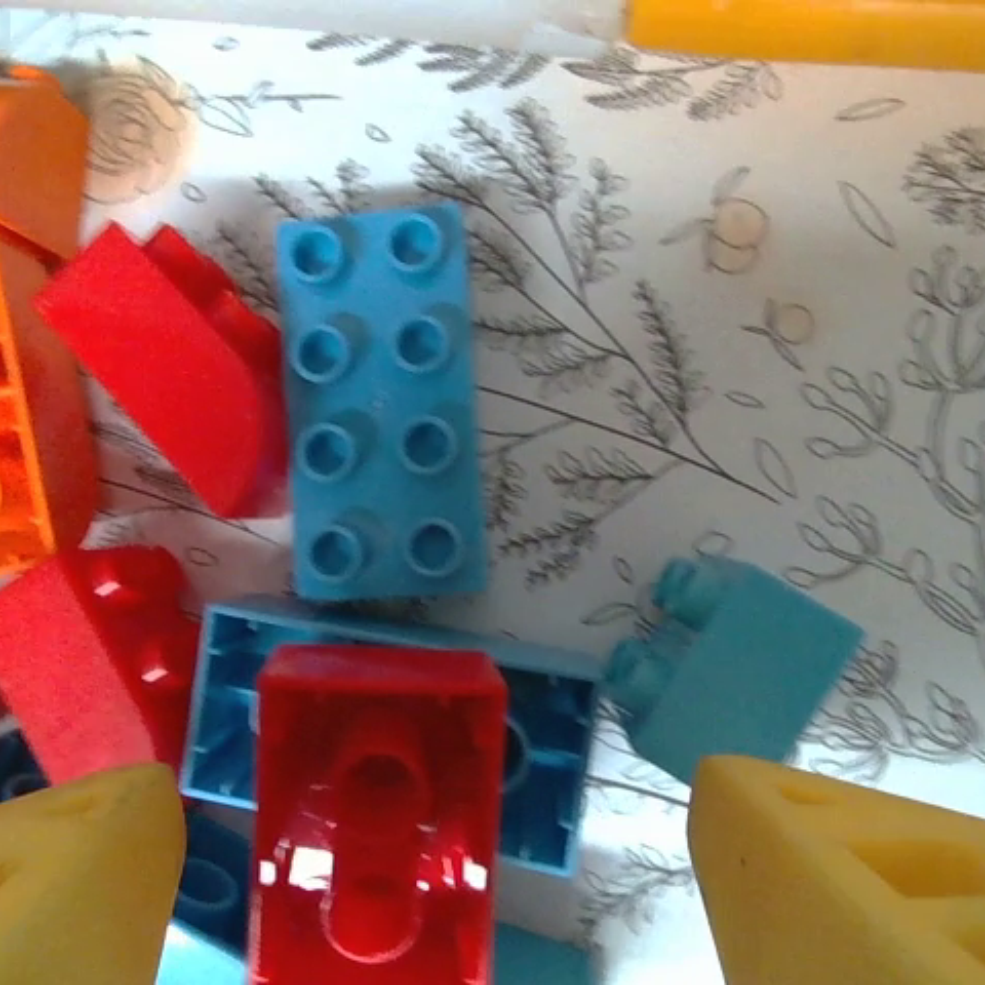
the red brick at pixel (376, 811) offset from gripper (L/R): Left 0.8cm.
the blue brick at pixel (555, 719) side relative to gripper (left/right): Right.
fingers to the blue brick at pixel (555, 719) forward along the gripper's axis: 2.7cm.
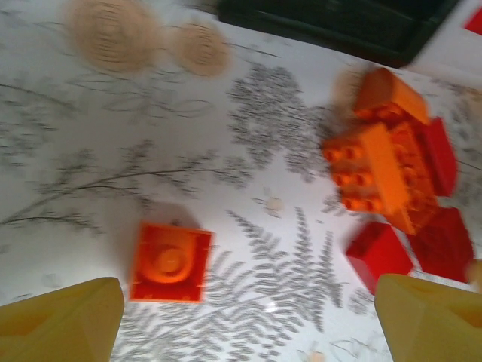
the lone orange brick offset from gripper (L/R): Left 3.4cm.
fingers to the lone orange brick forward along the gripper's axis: 2.9cm.
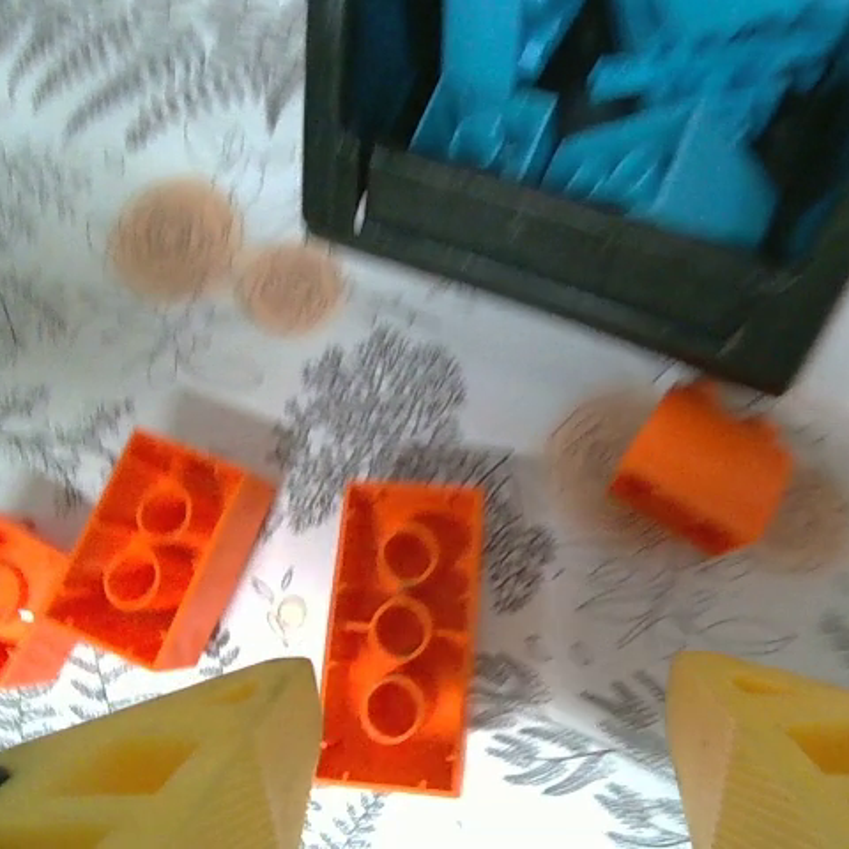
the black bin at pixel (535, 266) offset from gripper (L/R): Right 1.0cm.
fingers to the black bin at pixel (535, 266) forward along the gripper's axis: 8.3cm.
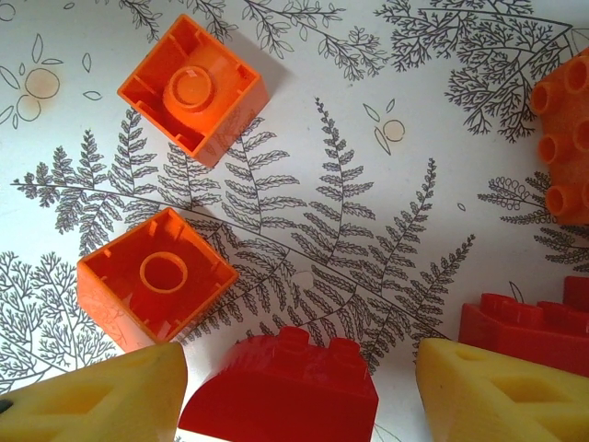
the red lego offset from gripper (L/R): Left 0.6cm.
